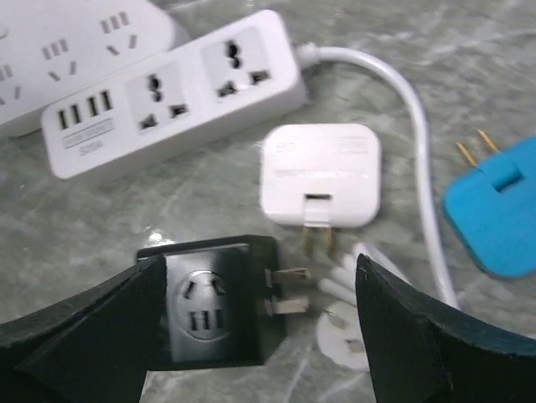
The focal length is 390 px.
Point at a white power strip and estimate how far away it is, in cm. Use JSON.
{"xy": [50, 37], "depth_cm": 23.4}
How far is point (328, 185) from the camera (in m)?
0.211
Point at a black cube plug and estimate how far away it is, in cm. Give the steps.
Position in the image: (223, 320)
Edges: (219, 238), (234, 365)
Apparent size = sqrt((234 - 219)**2 + (365 - 238)**2) = 128 px
True size ~ 5.6 cm
Depth = focal length * true size / apparent size = 390 * 5.6 / 128 = 17.1 cm
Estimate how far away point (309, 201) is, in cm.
21.4
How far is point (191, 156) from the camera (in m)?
0.248
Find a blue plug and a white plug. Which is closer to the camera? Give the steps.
Blue plug: pixel (514, 207), depth ~ 19.1 cm
White plug: pixel (320, 170), depth ~ 21.3 cm
Depths: 19.1 < 21.3
Closer: blue plug
